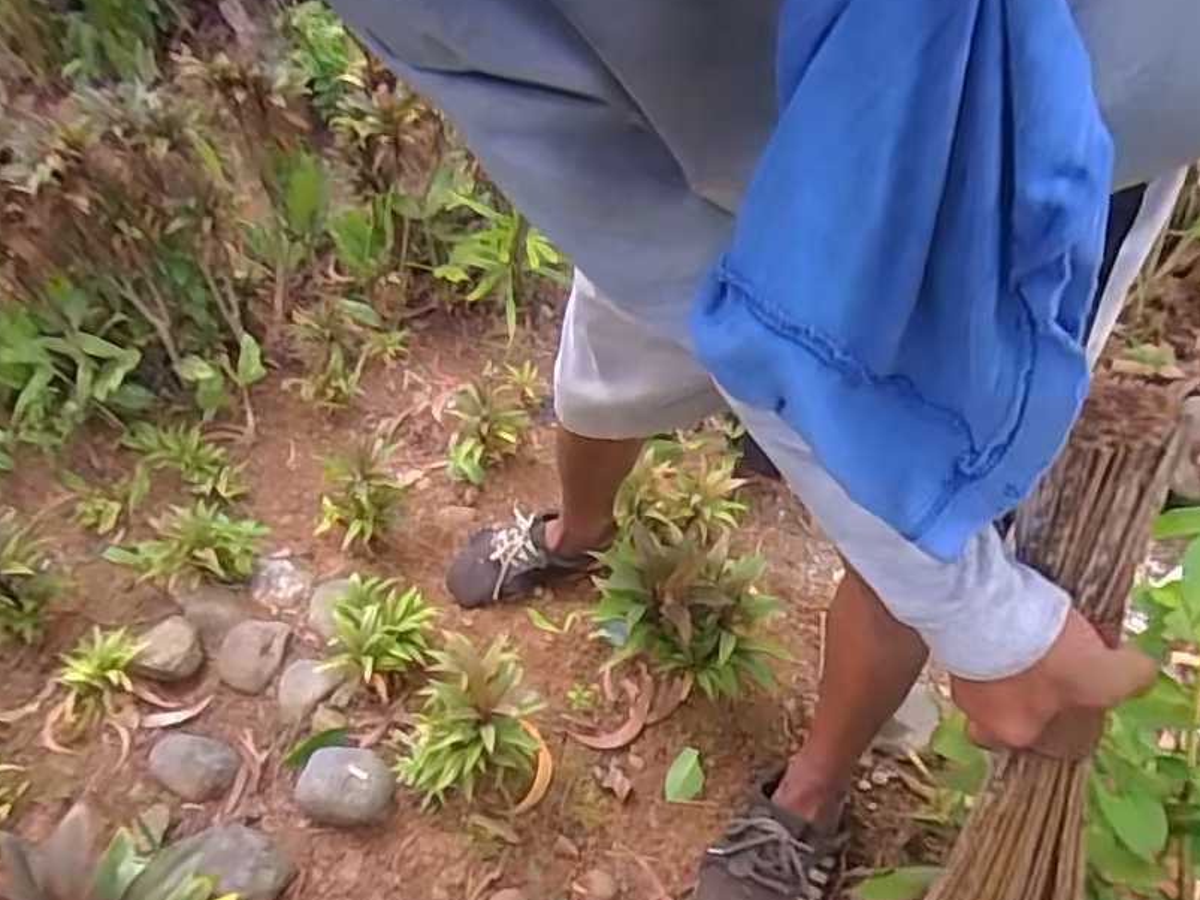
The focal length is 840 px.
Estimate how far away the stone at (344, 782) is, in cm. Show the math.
Edge pixels: (293, 790), (395, 790)
Physical span ≈ 11.4 cm
Span in pixels = 395 - 293 = 102 px
Depth = focal length · physical span / span in pixels = 840 · 11.4 / 102 = 93.9 cm
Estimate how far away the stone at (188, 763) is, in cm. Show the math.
Edge pixels: (146, 762), (242, 762)
Physical span ≈ 11.2 cm
Span in pixels = 242 - 146 = 96 px
Depth = focal length · physical span / span in pixels = 840 · 11.2 / 96 = 98.0 cm
